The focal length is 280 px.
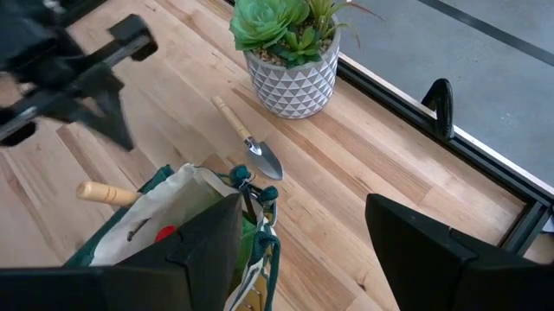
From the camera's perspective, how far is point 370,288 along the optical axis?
346mm

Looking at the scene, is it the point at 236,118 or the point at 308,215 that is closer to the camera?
the point at 308,215

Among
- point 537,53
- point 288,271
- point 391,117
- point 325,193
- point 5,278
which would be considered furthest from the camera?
point 537,53

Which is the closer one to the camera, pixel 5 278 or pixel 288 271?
pixel 5 278

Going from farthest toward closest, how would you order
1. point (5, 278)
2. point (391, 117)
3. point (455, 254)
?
point (391, 117) → point (455, 254) → point (5, 278)

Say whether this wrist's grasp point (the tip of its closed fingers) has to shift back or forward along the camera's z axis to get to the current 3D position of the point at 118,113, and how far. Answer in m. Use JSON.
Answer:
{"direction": "forward", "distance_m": 0.170}

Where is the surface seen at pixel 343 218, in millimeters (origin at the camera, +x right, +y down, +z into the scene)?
(83, 85, 383)

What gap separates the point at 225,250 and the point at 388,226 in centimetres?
5.1

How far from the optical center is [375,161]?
40.9 centimetres

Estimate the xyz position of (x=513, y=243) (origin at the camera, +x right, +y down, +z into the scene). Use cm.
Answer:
(27.8, 10.5, 33.4)

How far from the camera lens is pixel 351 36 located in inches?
62.03

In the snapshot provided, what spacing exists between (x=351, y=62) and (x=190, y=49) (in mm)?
302

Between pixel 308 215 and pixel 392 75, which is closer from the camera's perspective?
pixel 308 215

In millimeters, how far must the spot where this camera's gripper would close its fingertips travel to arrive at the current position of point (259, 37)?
275

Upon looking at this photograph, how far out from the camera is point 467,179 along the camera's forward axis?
15.17 inches

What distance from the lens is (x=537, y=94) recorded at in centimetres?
131.8

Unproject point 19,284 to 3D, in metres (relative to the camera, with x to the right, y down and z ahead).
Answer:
(-0.032, 0.016, 0.034)

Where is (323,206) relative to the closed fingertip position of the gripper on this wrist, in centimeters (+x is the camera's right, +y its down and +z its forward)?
(4.7, 5.2, 28.3)

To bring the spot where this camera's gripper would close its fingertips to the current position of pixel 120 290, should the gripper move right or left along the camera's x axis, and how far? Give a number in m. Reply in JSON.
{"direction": "left", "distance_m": 0.032}

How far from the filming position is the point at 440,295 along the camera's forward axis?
0.214 feet

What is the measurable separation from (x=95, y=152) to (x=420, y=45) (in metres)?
1.595

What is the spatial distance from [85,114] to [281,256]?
275 mm

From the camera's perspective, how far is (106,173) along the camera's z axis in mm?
447

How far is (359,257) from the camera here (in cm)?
36.2

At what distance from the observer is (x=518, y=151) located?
1.214 metres

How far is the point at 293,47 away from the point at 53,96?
24.9 centimetres

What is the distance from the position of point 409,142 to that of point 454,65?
1.310 meters
